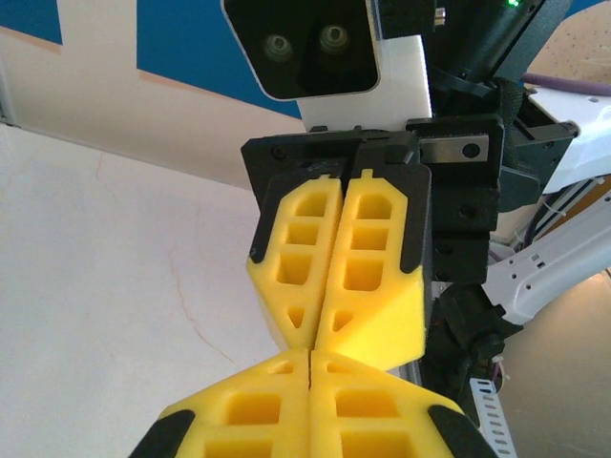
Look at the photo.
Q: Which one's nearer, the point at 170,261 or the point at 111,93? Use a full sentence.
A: Comparing the point at 170,261 and the point at 111,93, the smaller distance from the camera belongs to the point at 170,261.
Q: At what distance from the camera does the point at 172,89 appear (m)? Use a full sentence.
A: The point at 172,89 lies at roughly 0.616 meters from the camera.
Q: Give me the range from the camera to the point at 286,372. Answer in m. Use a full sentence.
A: The point at 286,372 lies at roughly 0.080 meters from the camera.
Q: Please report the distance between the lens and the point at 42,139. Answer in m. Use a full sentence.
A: Along the camera's viewing axis, the point at 42,139 is 0.603 meters out.
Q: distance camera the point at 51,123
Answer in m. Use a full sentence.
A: In camera coordinates, the point at 51,123 has a depth of 0.667 meters.
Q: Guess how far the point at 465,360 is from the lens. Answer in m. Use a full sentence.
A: The z-distance from the camera to the point at 465,360 is 0.482 meters.
